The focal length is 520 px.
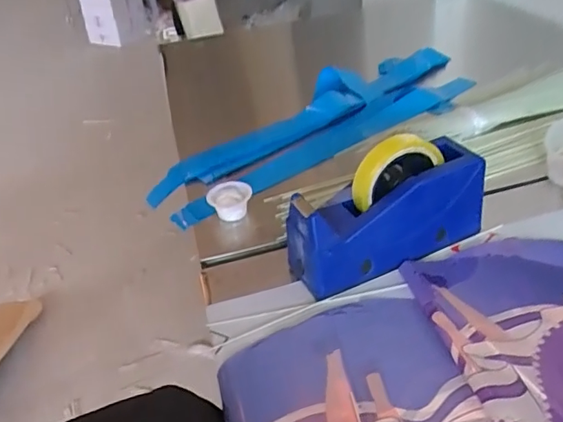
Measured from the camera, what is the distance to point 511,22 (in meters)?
1.31

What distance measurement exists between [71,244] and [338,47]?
0.93 metres

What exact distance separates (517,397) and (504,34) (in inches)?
46.58

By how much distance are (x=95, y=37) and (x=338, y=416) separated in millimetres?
2603

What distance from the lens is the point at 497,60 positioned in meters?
1.38

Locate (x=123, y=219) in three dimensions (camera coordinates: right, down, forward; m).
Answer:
(-0.437, 0.022, 1.437)

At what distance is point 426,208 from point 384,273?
78 mm

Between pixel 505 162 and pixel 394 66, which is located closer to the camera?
pixel 505 162

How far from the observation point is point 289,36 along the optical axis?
4.387ft

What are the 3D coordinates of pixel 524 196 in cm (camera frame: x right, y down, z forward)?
(29.5, -1.8, 63.0)

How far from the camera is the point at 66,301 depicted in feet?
4.05

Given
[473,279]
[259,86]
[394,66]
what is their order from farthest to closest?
[259,86]
[394,66]
[473,279]

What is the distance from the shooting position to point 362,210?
510 millimetres

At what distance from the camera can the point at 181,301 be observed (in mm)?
1158

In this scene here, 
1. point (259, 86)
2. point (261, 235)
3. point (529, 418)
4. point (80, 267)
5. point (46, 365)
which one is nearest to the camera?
point (529, 418)

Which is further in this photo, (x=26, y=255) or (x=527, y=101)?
(x=26, y=255)

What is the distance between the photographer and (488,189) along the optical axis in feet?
2.03

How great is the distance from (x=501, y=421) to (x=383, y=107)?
0.52 m

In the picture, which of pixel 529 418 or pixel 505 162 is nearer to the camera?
pixel 529 418

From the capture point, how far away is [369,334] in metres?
0.47

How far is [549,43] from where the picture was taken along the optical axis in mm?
1345

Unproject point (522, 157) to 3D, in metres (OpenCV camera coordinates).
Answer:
(0.307, -0.069, 0.661)

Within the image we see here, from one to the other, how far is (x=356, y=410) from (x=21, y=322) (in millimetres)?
986
